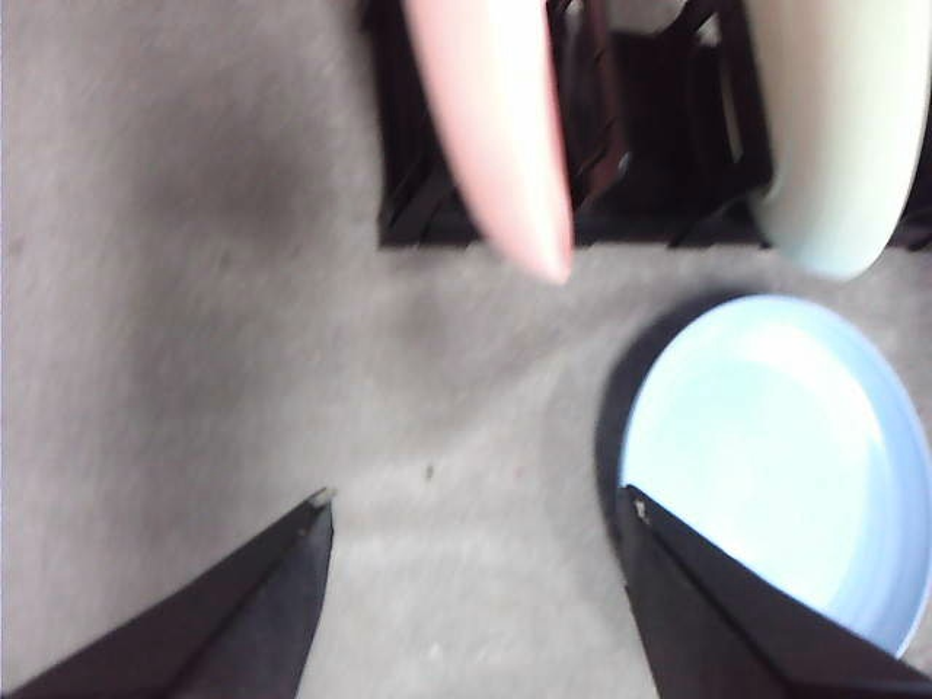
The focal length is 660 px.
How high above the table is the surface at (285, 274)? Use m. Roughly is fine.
0.00

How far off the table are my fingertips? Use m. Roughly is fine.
0.17

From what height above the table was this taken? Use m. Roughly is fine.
0.28

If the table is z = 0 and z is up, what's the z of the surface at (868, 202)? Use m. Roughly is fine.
0.13

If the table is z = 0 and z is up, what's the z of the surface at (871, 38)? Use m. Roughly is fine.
0.16

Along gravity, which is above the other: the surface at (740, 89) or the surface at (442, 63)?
surface at (442, 63)

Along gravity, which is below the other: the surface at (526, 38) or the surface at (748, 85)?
surface at (748, 85)

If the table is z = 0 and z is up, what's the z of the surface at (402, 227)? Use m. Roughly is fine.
0.02

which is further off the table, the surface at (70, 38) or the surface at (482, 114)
surface at (482, 114)

